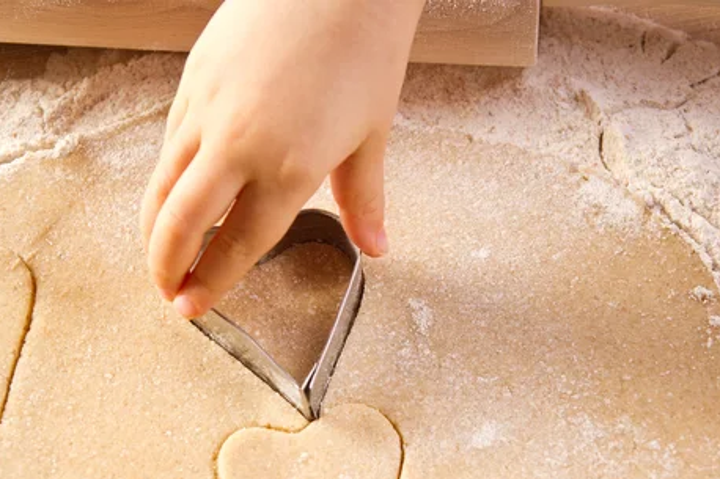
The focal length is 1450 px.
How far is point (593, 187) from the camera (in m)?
0.452
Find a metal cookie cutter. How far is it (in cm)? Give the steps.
Pixel: (337, 335)
Endpoints: (272, 388), (330, 214)
Size in the image = sqrt((330 - 272)^2 + (388 - 214)^2) = 183 px
Real size ≈ 5.3 cm
Depth = focal length * real size / size in the image = 1450 * 5.3 / 183 = 42.0 cm
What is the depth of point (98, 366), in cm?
42.3
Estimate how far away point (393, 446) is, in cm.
40.6
